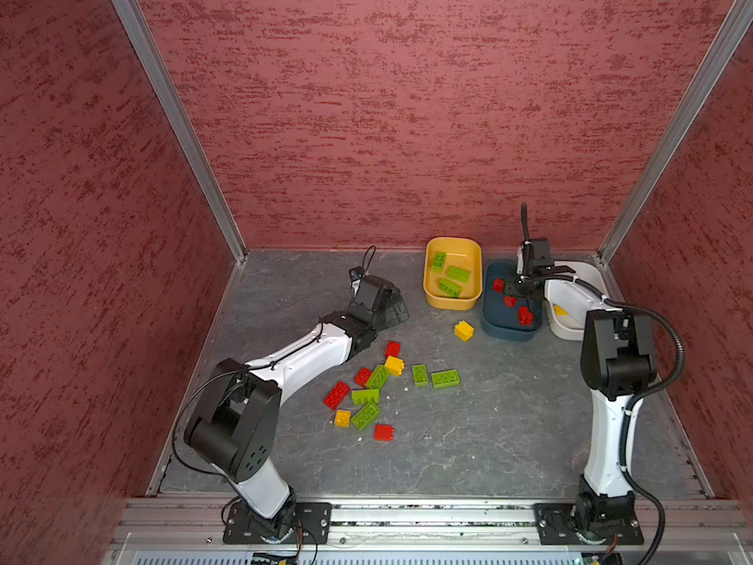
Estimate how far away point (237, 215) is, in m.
1.169
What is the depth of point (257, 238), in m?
1.243
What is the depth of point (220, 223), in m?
1.156
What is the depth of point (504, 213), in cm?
115.4
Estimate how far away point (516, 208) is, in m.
1.142
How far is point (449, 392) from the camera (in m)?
0.938
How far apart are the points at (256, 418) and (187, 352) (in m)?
0.662
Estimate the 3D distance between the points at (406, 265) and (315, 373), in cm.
67.7
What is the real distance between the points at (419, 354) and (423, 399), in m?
0.124
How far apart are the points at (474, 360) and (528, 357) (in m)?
0.144
